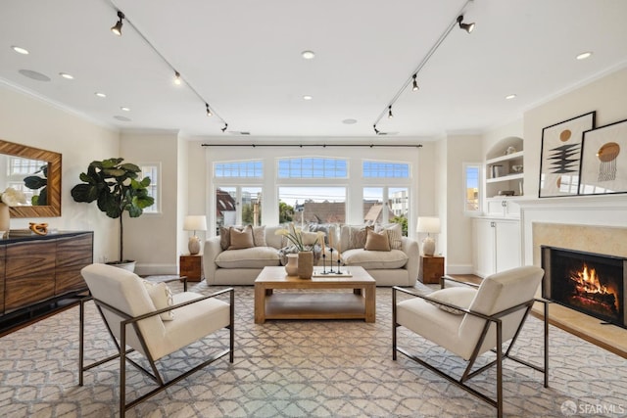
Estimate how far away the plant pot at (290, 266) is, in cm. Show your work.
Edges: (291, 253), (291, 276)
Actual size: about 26.5 cm
Size in pixels = 276 - 253 = 23 px
Focal length: about 290 px
Depth = focal length * actual size / size in pixels = 290 * 26.5 / 23 = 334.1 cm
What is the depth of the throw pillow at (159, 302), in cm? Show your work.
Edges: (151, 281), (169, 321)
Actual size: about 29.7 cm
Size in pixels = sqrt((169 - 151)^2 + (321 - 281)^2) = 44 px
Depth = focal length * actual size / size in pixels = 290 * 29.7 / 44 = 195.8 cm
